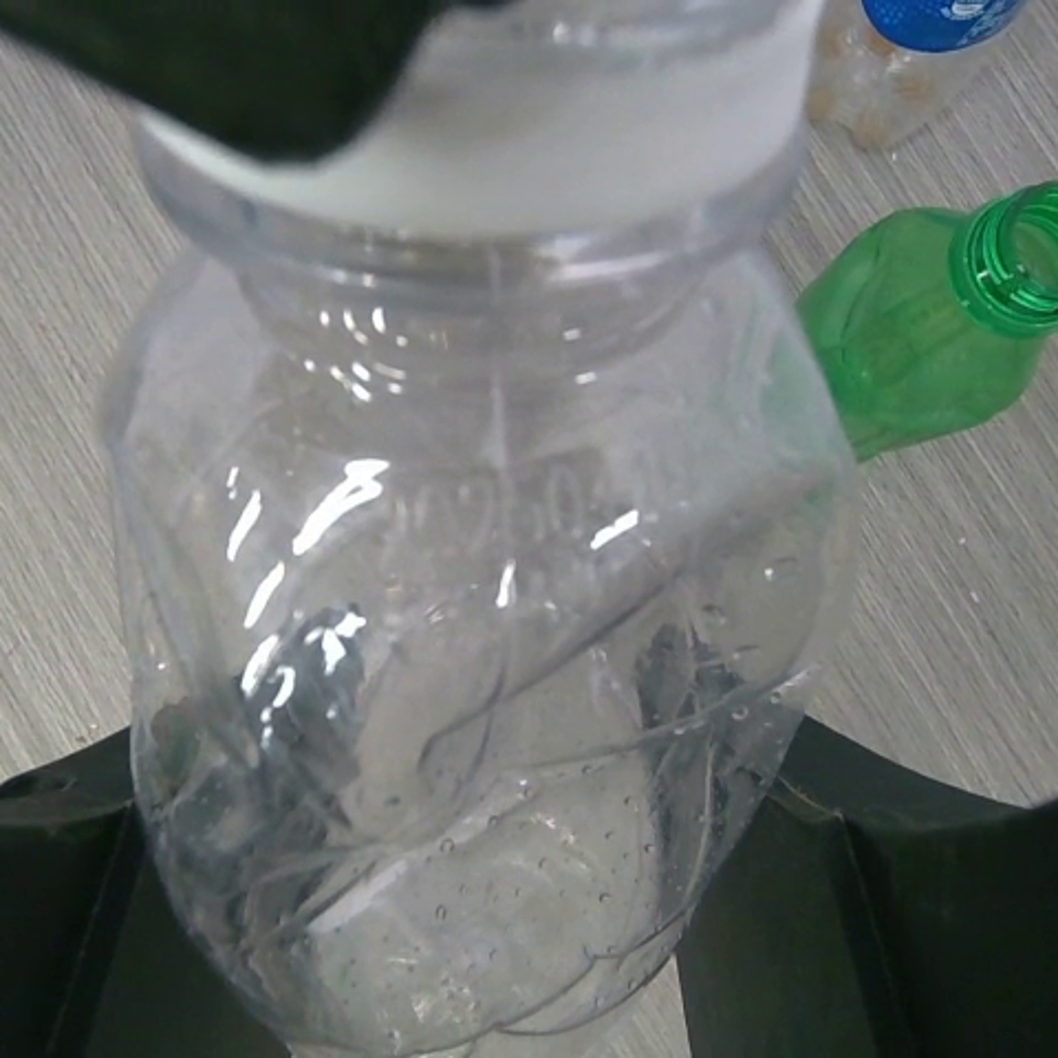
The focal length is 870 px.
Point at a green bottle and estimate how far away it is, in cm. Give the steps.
Pixel: (931, 320)
Edge pixels: (938, 210), (1015, 403)
Span in pixels = √((1015 - 938)² + (403 - 210)²) = 208 px
Actual span ≈ 5.2 cm
Depth = focal length × actual span / span in pixels = 870 × 5.2 / 208 = 21.8 cm
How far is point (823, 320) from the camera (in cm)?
24.1
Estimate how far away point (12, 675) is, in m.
0.321
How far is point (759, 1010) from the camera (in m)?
0.078
